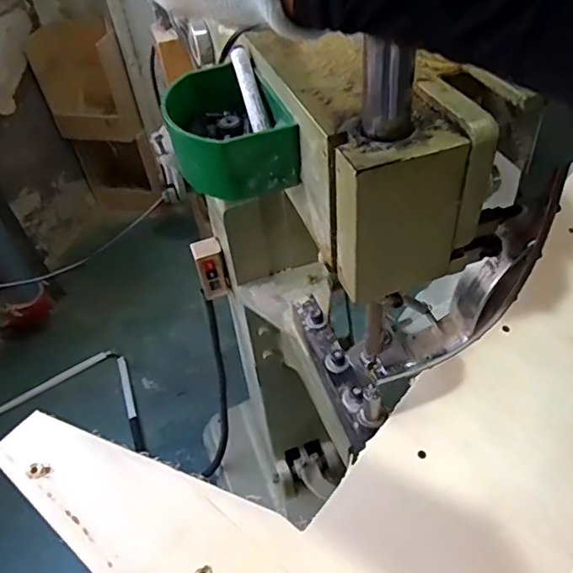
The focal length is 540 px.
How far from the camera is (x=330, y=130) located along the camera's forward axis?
0.36 m

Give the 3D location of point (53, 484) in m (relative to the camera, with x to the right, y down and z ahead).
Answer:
(-0.250, 0.212, 0.577)

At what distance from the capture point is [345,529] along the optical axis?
0.54 metres

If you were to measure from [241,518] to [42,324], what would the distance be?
168.6 cm

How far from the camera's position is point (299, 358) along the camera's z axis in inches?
33.64

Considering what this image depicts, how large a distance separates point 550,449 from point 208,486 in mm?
370

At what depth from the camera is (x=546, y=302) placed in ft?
2.21

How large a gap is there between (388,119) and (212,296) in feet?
2.34

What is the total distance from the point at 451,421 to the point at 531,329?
0.16 m

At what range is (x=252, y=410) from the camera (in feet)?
4.97

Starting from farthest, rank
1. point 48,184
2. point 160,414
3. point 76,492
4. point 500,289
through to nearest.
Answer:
point 48,184 → point 160,414 → point 76,492 → point 500,289

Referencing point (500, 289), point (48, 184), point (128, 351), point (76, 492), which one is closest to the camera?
point (500, 289)

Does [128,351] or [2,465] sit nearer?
[2,465]

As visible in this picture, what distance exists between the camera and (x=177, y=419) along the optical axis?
5.551 feet

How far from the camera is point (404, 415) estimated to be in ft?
1.96

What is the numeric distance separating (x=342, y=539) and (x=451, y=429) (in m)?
0.17

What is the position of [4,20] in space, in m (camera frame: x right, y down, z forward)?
(-0.999, -0.942, 1.906)

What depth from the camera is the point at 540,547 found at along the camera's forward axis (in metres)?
0.53

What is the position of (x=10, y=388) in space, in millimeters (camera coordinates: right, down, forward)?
(-1001, 368, 1951)

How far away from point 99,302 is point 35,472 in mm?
1492

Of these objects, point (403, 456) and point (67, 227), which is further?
point (67, 227)

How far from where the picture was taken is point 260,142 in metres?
0.42

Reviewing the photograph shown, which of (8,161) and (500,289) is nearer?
(500,289)
